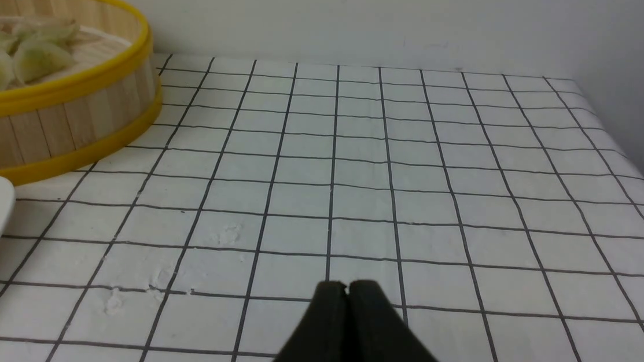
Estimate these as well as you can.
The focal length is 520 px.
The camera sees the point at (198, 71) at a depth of 582 mm.
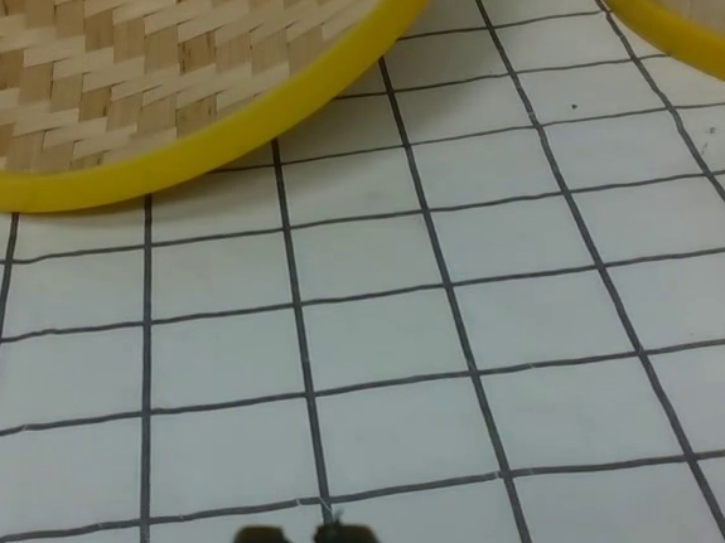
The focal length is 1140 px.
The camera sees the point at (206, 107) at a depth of 408 mm.
